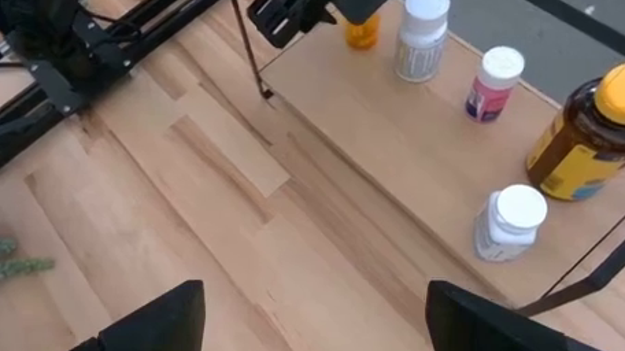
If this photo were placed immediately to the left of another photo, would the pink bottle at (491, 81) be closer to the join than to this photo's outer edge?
yes
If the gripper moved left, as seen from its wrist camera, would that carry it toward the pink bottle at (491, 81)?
no
